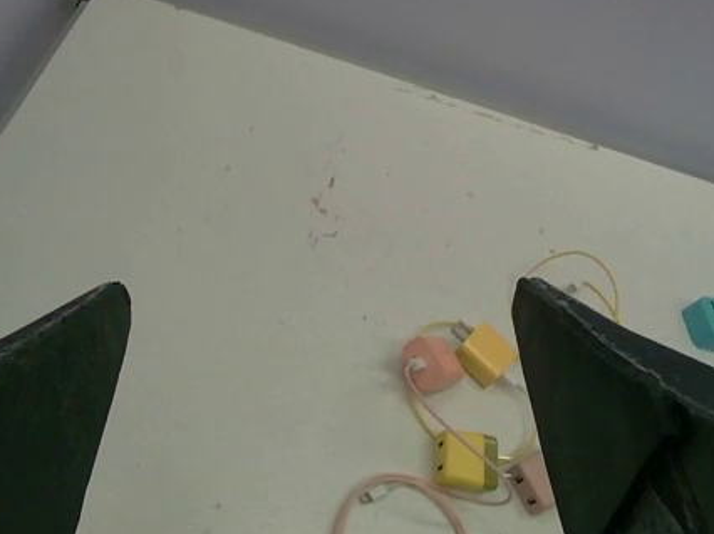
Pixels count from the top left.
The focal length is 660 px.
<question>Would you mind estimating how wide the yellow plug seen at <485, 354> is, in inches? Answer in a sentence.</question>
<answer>In reality, the yellow plug seen at <485, 354> is 1.7 in wide.</answer>
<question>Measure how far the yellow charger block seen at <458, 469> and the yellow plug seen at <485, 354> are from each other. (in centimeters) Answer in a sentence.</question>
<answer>The 3D distance between the yellow charger block seen at <458, 469> and the yellow plug seen at <485, 354> comes to 10.7 cm.</answer>
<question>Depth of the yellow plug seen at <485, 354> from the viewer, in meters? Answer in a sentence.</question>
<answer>The depth of the yellow plug seen at <485, 354> is 0.570 m.</answer>
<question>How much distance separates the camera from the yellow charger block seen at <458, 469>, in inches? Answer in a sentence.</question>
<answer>The yellow charger block seen at <458, 469> sits 19.6 in from the camera.</answer>
